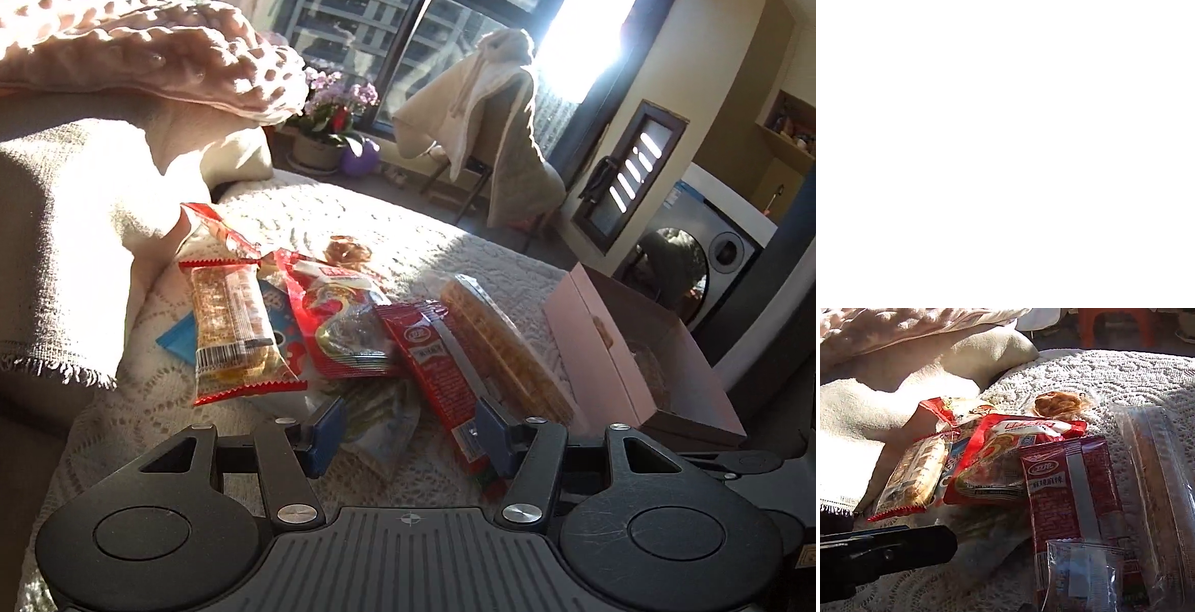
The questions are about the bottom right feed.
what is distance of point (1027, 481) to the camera 238 millimetres.
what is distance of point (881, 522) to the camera 300 millimetres.
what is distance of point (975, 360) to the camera 416 millimetres.
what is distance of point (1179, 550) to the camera 160 millimetres.
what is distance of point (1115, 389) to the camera 344 millimetres.
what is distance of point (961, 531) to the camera 236 millimetres.
